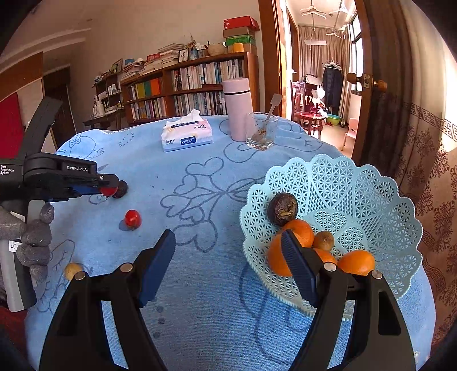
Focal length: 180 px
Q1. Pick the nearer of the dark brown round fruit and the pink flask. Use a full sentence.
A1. The nearer to the camera, of the dark brown round fruit and the pink flask, is the dark brown round fruit.

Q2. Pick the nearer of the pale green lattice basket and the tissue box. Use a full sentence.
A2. The nearer to the camera, of the pale green lattice basket and the tissue box, is the pale green lattice basket.

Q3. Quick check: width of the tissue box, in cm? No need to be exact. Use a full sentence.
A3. In reality, the tissue box is 13cm wide.

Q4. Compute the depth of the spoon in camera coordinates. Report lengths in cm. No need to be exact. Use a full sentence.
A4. The spoon has a depth from the camera of 37cm.

